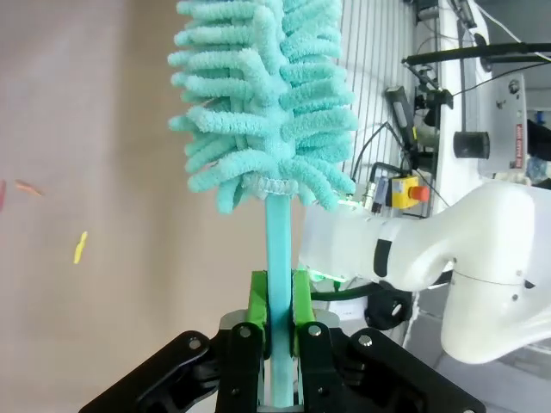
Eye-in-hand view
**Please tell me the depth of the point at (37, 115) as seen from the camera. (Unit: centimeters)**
Roughly 19.9 centimeters from the viewpoint.

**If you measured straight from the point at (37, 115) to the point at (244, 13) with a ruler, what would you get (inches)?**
About 8.5 inches.

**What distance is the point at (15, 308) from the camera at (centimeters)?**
The depth is 20.0 centimeters.

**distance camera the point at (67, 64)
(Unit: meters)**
Close to 0.207 meters.

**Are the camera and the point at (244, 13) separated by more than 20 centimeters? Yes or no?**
No.

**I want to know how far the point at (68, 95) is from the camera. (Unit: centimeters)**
It's 21.4 centimeters away.

